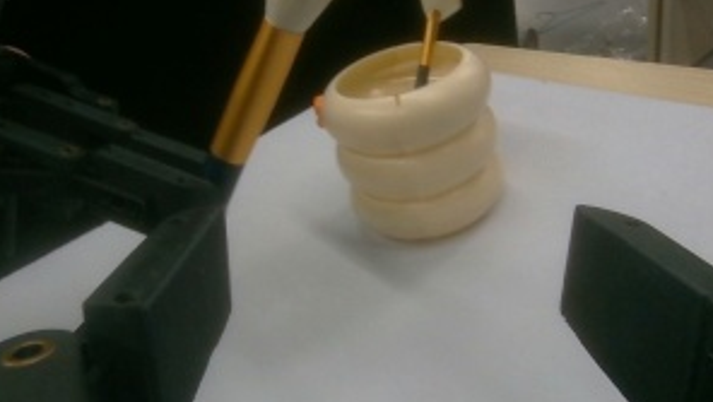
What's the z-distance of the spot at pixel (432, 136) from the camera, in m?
0.287
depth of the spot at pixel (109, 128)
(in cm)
18.9
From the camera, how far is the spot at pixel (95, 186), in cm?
16.3
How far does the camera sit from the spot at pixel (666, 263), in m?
0.075
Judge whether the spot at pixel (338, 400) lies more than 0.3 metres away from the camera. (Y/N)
N
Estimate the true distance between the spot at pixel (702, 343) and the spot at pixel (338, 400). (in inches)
8.3
